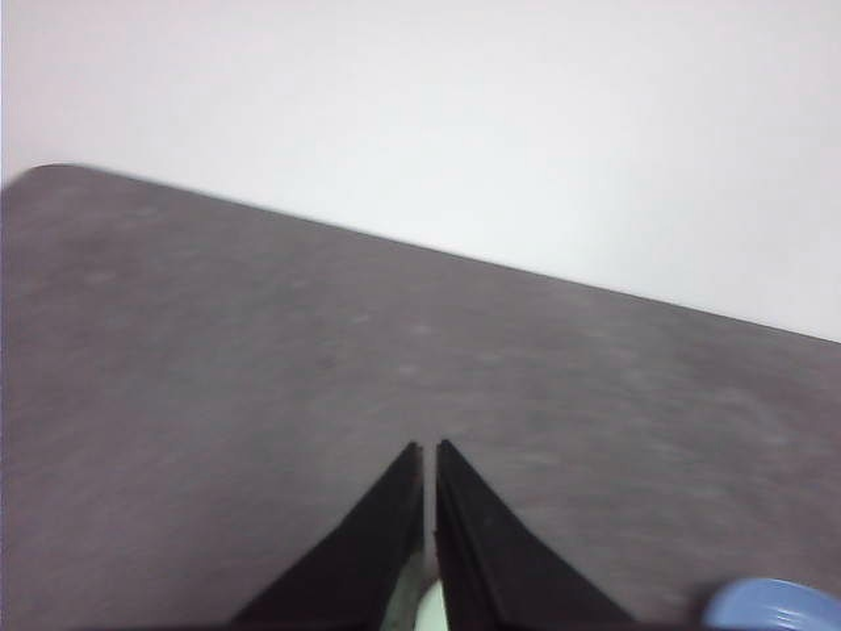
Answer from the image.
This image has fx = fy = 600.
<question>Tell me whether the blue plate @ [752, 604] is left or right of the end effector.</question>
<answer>Right, no doubt.</answer>
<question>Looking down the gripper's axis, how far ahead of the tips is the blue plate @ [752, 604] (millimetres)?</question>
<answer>Approximately 230 millimetres.</answer>
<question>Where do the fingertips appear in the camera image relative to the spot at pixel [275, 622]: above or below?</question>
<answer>In the camera image, the fingertips are above the spot at pixel [275, 622].</answer>
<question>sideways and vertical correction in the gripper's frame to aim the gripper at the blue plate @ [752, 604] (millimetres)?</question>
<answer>Go 233 millimetres right and 278 millimetres down.</answer>
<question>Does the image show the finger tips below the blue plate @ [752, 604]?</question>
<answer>No.</answer>
